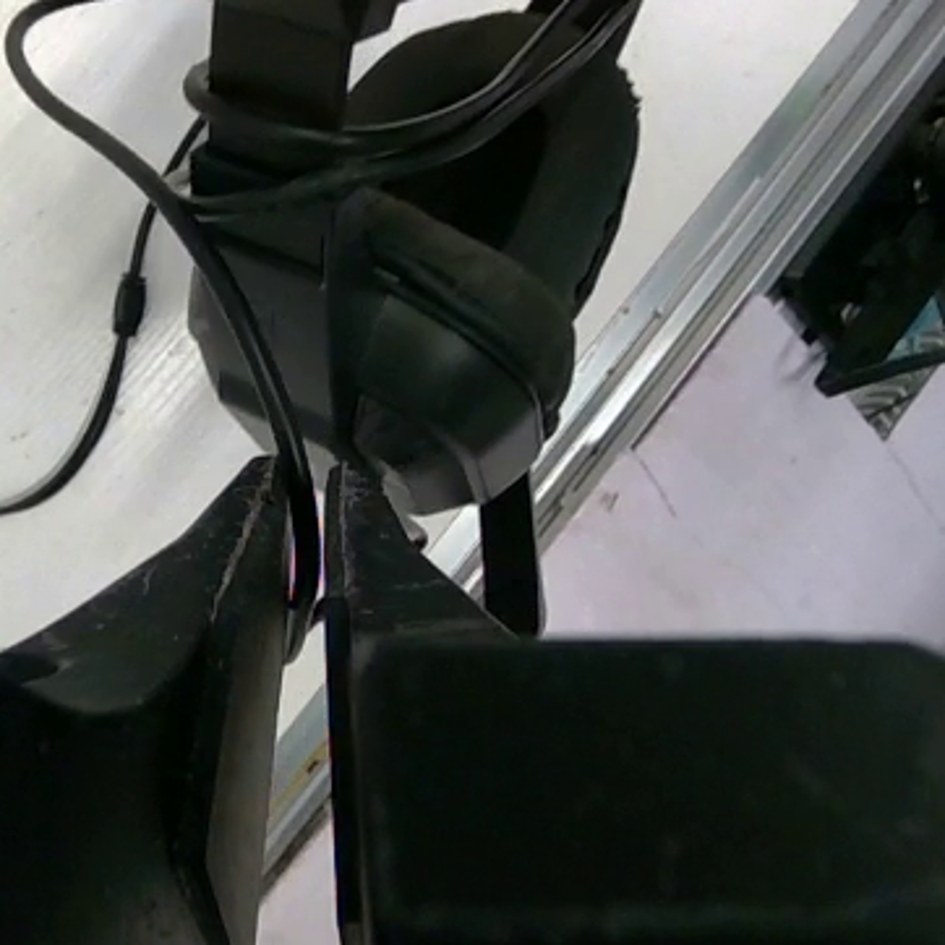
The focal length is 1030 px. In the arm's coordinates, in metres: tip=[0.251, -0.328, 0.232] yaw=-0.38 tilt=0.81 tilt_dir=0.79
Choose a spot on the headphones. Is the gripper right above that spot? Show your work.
Headphones: at (413, 223)
Going straight down, the gripper lands at: (95, 325)
Offset right in the picture ≈ 0.026 m
Offset up in the picture ≈ 0.037 m
Picture right, in the arm's axes = (cos(yaw), sin(yaw)) = (cos(-0.38), sin(-0.38)) = (0.929, -0.371)
Picture up, in the arm's axes = (-sin(yaw), cos(yaw)) = (0.371, 0.929)
Move = offset right × picture right + offset up × picture up = 0.026 × (0.929, -0.371) + 0.037 × (0.371, 0.929) = (0.038, 0.025) m
Target = tip + move = (0.251, -0.328) + (0.038, 0.025) = (0.289, -0.303) m
Distance to move = √(0.038² + 0.025²) = 0.045 m
Lined up (within 0.02 m)? 0.045 ≥ 0.02, so no
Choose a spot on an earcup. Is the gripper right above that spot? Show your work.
Earcup: at (541, 191)
Going straight down, the gripper lands at: (95, 325)
Offset right in the picture ≈ 0.075 m
Offset up in the picture ≈ 0.043 m
Picture right, in the arm's axes = (cos(yaw), sin(yaw)) = (cos(-0.38), sin(-0.38)) = (0.929, -0.371)
Picture up, in the arm's axes = (-sin(yaw), cos(yaw)) = (0.371, 0.929)
Move = offset right × picture right + offset up × picture up = 0.075 × (0.929, -0.371) + 0.043 × (0.371, 0.929) = (0.086, 0.012) m
Target = tip + move = (0.251, -0.328) + (0.086, 0.012) = (0.337, -0.316) m
Distance to move = √(0.086² + 0.012²) = 0.087 m
Lined up (within 0.02 m)? 0.087 ≥ 0.02, so no
